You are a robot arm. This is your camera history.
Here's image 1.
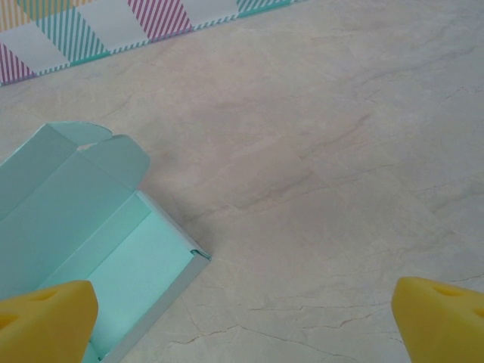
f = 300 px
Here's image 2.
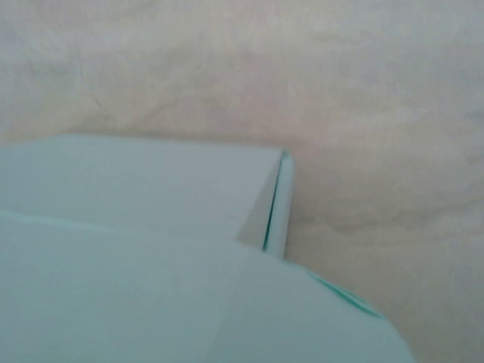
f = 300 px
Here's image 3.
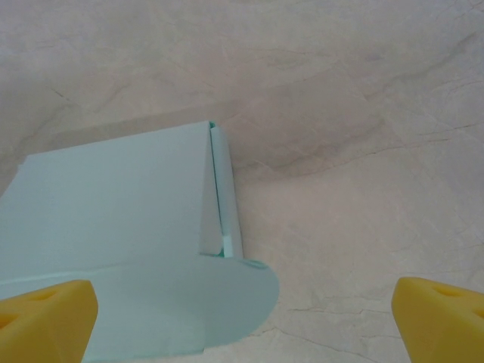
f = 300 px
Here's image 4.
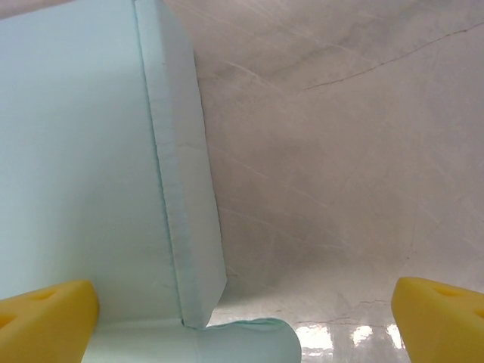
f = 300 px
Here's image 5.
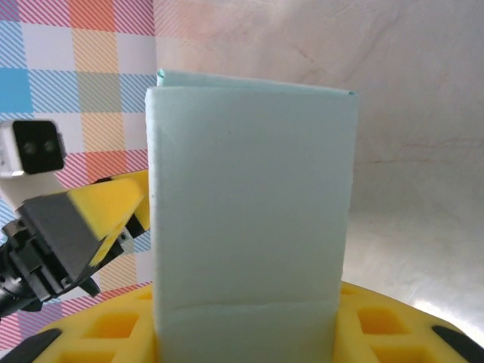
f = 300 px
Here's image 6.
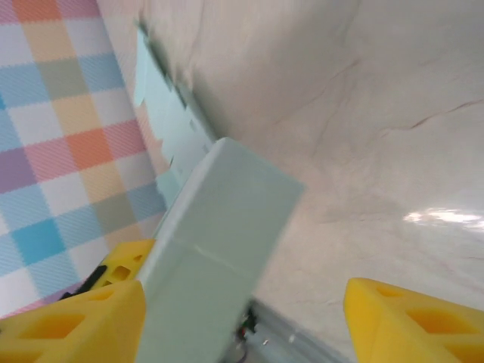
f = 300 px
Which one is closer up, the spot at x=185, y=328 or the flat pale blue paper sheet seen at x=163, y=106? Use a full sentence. In the depth comparison of the spot at x=185, y=328 and the flat pale blue paper sheet seen at x=163, y=106, the closer one is the spot at x=185, y=328.
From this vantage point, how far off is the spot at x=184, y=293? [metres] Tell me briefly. The scene depth at the spot at x=184, y=293 is 0.115 m.
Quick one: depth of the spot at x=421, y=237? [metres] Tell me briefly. The spot at x=421, y=237 is at a depth of 0.189 m.
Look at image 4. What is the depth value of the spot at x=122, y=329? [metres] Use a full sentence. Along the camera's viewing axis, the spot at x=122, y=329 is 0.092 m out.
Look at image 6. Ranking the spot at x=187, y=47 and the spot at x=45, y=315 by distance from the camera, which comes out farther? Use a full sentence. Looking at the spot at x=187, y=47 and the spot at x=45, y=315, the one further back is the spot at x=187, y=47.
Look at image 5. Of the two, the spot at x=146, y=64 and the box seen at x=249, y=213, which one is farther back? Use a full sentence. Seen from the camera, of the spot at x=146, y=64 and the box seen at x=249, y=213 the further one is the spot at x=146, y=64.
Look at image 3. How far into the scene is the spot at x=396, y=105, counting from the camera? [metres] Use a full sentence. The spot at x=396, y=105 has a depth from the camera of 0.224 m.
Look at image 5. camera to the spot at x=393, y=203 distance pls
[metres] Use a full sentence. Measured from the camera, the spot at x=393, y=203 is 0.140 m away.
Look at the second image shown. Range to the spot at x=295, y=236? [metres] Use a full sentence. Along the camera's viewing axis, the spot at x=295, y=236 is 0.176 m out.
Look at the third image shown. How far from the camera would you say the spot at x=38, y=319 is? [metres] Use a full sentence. Along the camera's viewing axis, the spot at x=38, y=319 is 0.069 m out.
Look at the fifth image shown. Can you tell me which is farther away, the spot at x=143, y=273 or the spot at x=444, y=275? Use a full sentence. Comparing the spot at x=444, y=275 and the spot at x=143, y=273, the more distant object is the spot at x=143, y=273.
